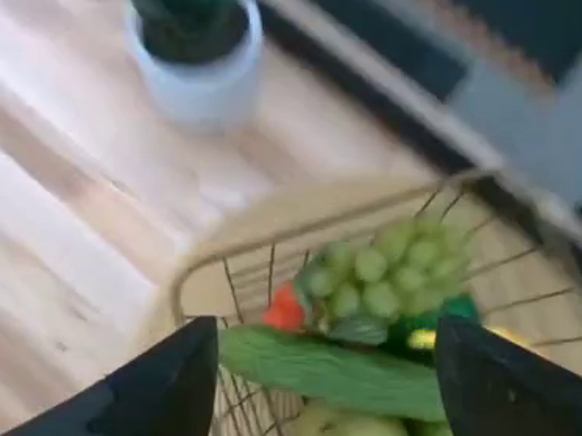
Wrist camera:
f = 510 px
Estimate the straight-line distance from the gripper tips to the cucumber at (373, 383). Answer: Approx. 20.2 cm.
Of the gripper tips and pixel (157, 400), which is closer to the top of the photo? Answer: The gripper tips.
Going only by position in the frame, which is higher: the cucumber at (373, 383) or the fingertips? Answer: The fingertips.
